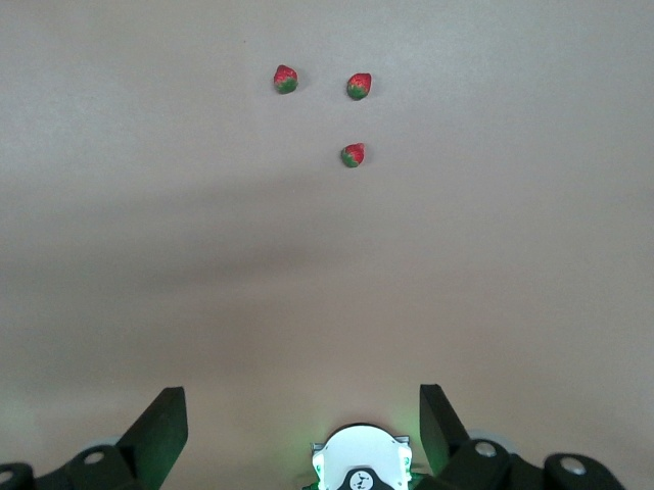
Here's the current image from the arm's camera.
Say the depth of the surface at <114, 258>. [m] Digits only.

0.653

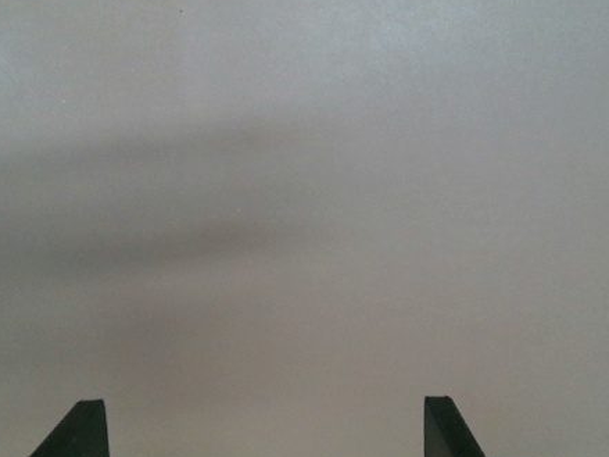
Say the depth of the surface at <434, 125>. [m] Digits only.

0.574

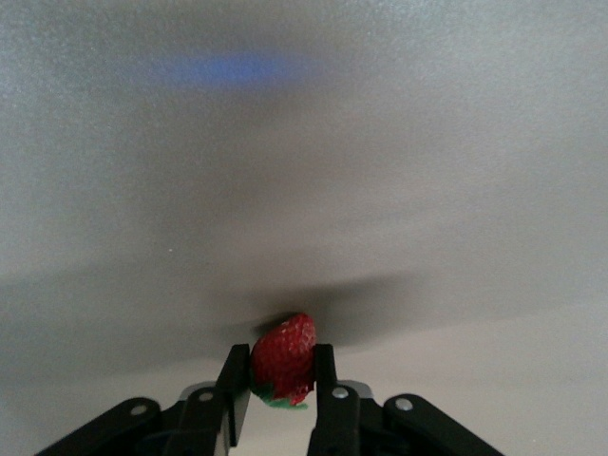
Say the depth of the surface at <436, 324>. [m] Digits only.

0.166

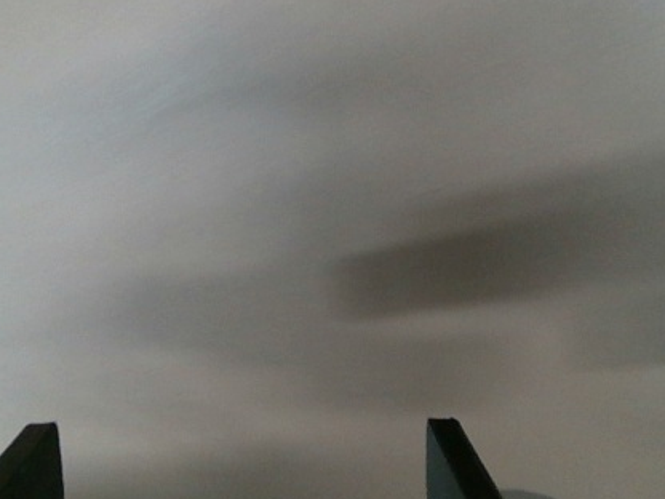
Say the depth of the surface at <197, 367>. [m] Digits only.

0.244

